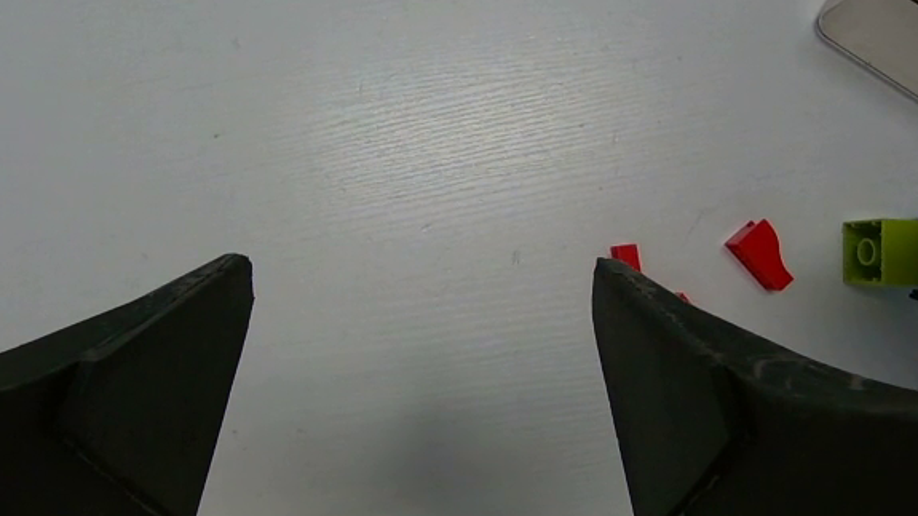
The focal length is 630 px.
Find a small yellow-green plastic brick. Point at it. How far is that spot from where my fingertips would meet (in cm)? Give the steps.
Where the fingertips would meet: pixel (418, 271), depth ≈ 14.9 cm
Small yellow-green plastic brick: pixel (885, 250), depth ≈ 29.3 cm
Ahead = object depth - fingertip depth = 29.3 - 14.9 = 14.4 cm
Right of the fingertips ≈ 21.5 cm
Down from the fingertips ≈ 0.6 cm
Total distance = √(ahead² + right² + down²) = √(14.4² + 21.5² + 0.6²) = 25.9 cm
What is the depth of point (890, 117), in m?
0.329
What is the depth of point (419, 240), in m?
0.330
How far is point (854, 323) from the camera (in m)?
0.319
